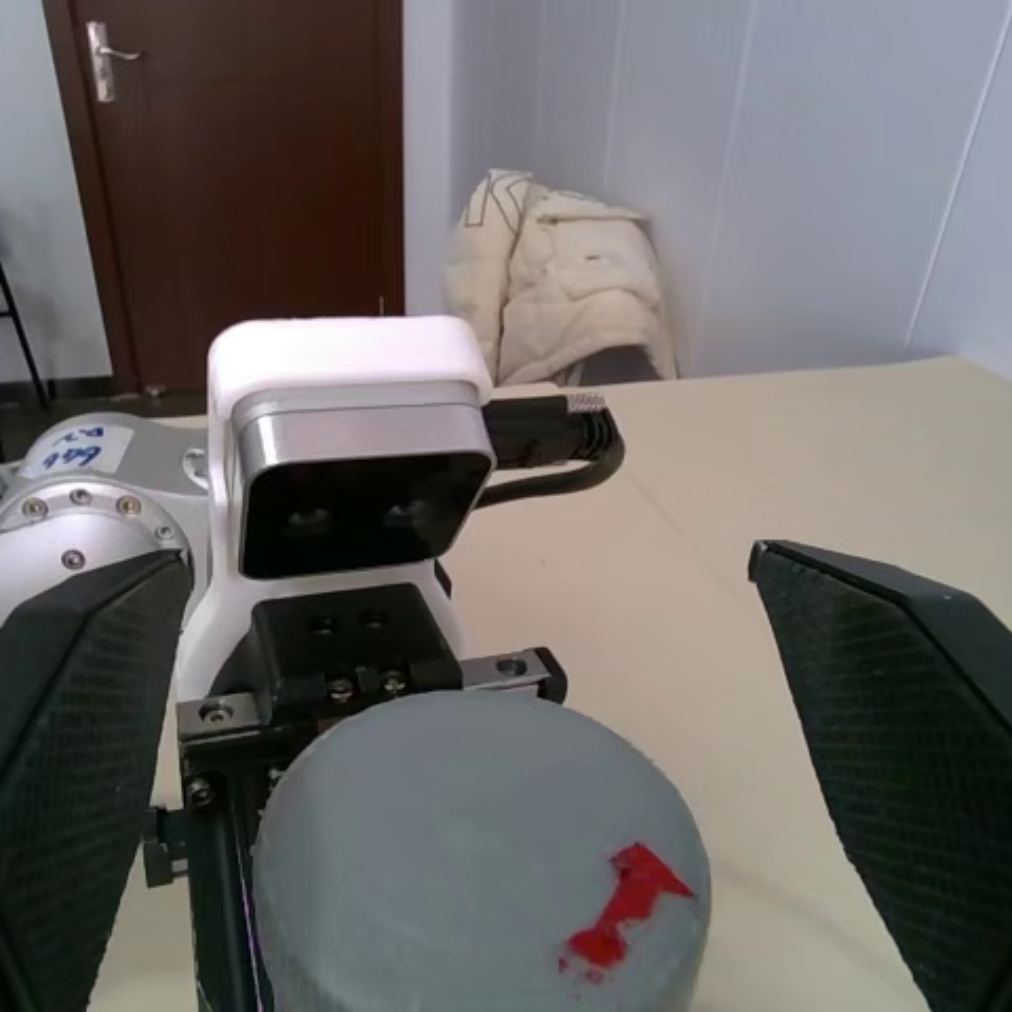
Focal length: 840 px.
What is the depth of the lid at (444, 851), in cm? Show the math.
True span ≈ 4.6 cm
Endpoints: (254, 851), (705, 851)
Span in pixels = 705 - 254 = 451 px
Distance = focal length × true span / span in pixels = 840 × 4.6 / 451 = 8.6 cm
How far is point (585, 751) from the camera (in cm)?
9.2
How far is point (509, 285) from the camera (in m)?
1.354
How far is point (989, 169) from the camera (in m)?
0.783
